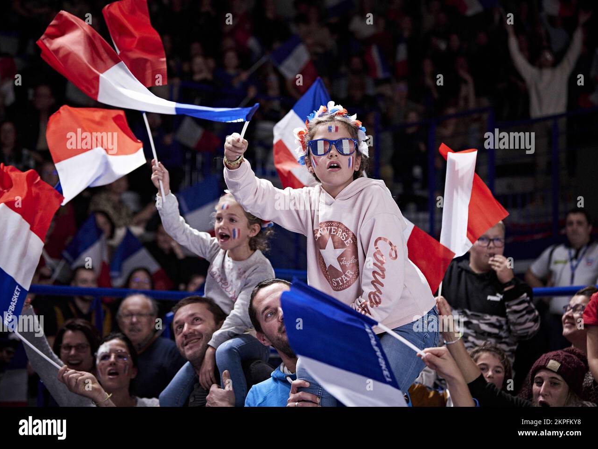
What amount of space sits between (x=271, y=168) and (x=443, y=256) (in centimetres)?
412

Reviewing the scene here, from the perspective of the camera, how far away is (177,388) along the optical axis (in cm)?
399

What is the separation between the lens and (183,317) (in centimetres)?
400

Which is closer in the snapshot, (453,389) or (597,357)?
(453,389)

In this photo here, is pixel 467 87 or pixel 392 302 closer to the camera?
pixel 392 302

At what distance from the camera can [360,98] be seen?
8.32 metres

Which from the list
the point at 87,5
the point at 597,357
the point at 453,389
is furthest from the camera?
the point at 87,5

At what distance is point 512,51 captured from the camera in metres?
8.05

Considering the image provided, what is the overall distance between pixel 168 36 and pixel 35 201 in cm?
456

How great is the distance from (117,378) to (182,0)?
565cm

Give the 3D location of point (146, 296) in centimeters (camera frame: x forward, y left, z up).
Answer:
(484, 97, -46)

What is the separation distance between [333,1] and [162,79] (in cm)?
611

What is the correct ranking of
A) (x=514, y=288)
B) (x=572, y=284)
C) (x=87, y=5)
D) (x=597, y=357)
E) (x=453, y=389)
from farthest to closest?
(x=87, y=5), (x=572, y=284), (x=514, y=288), (x=597, y=357), (x=453, y=389)

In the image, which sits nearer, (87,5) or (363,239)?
(363,239)

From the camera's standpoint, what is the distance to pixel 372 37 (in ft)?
31.1

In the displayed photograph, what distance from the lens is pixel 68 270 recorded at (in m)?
6.39

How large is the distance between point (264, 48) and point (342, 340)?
6768 millimetres

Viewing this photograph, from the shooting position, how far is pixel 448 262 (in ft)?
12.1

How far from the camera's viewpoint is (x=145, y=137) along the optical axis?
740 cm

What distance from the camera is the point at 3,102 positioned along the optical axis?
7.11m

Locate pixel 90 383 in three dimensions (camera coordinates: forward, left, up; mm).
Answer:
(3611, 991, -752)

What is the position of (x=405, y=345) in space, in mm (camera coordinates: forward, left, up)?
(3005, -419, -478)

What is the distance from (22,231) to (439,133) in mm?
5256
